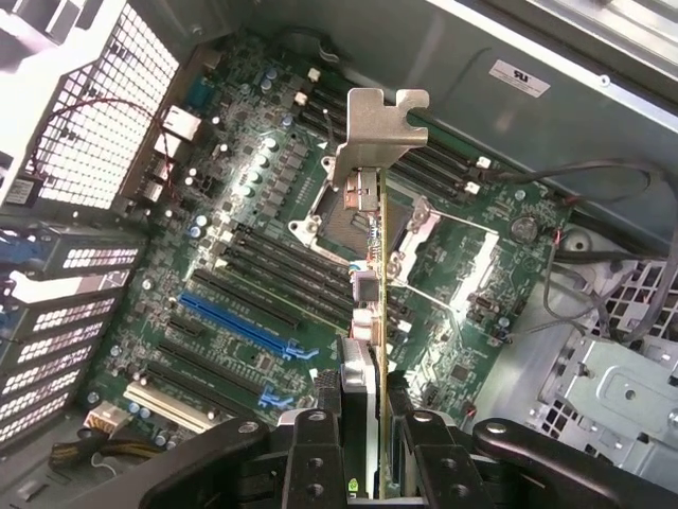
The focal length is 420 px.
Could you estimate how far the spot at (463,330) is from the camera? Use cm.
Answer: Approximately 33.0 cm.
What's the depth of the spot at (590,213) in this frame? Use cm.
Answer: I'd estimate 33.8 cm.
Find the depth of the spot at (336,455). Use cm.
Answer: Estimated at 8.6 cm.
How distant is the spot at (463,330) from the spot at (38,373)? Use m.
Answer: It comes to 0.297 m.
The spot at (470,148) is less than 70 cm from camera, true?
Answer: yep
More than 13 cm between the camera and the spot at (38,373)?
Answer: yep
